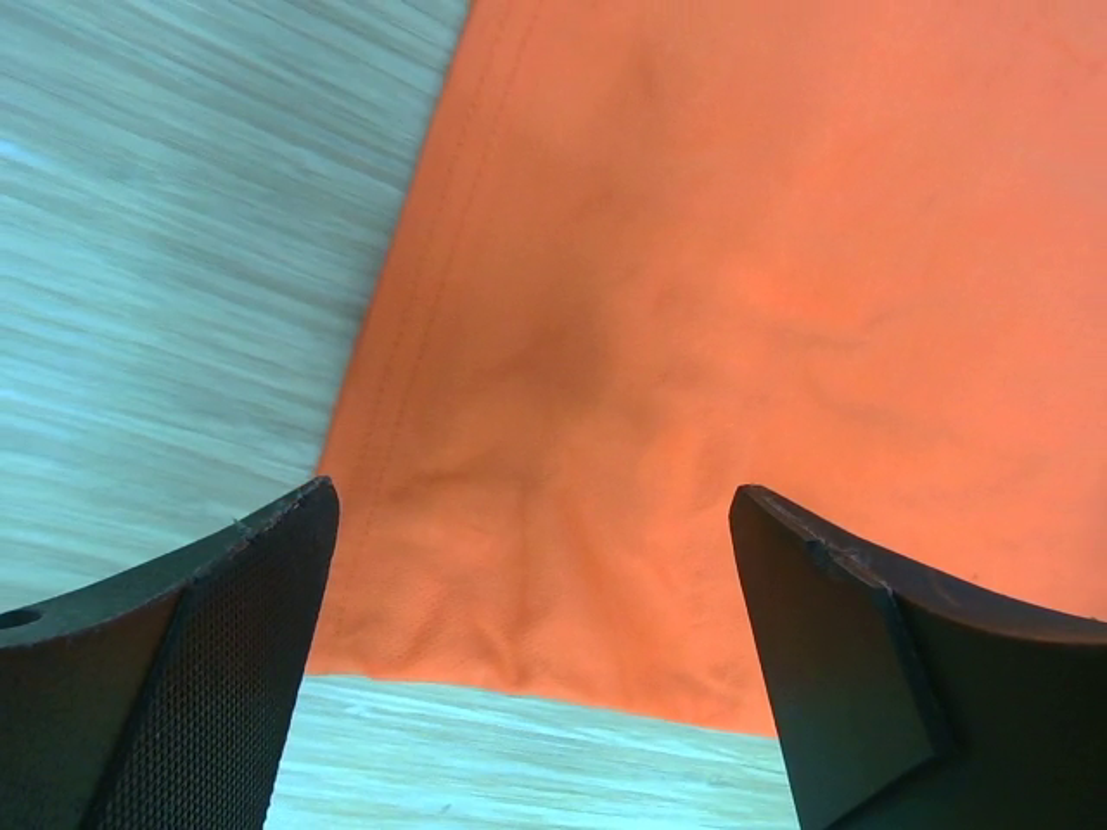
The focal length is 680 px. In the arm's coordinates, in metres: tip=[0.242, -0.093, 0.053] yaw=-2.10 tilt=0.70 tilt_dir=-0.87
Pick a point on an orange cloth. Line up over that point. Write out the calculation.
Orange cloth: at (720, 242)
Spot straight below the gripper: (497, 449)
Error right in the image ≈ 0.065 m
Error up in the image ≈ 0.058 m
Image right, in the arm's axes = (cos(yaw), sin(yaw)) = (cos(-2.10), sin(-2.10)) = (-0.505, -0.863)
Image up, in the arm's axes = (-sin(yaw), cos(yaw)) = (0.863, -0.505)
Move = error right · image right + error up · image up = 0.065 · (-0.505, -0.863) + 0.058 · (0.863, -0.505) = (0.017, -0.085) m
Goal = tip + move = (0.242, -0.093) + (0.017, -0.085) = (0.259, -0.178) m
Distance to move = √(0.017² + (-0.085)²) = 0.087 m
Lined up already (within 0.02 m)? 0.087 ≥ 0.02, so no
